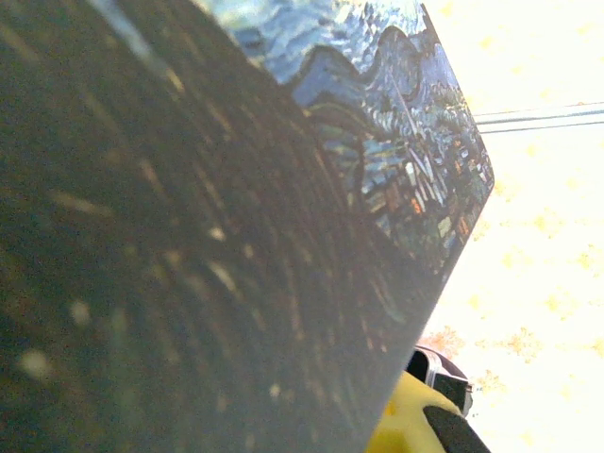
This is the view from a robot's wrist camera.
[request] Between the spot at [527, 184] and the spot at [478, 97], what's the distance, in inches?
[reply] 7.3 inches
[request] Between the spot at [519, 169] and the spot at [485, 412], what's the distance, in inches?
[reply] 17.3 inches
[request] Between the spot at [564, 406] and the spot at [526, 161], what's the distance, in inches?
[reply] 16.7 inches
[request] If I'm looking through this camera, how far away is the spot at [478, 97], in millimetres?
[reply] 664 millimetres
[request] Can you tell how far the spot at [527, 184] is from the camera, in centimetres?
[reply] 68.7 centimetres
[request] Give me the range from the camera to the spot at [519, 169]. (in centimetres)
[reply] 69.6 centimetres
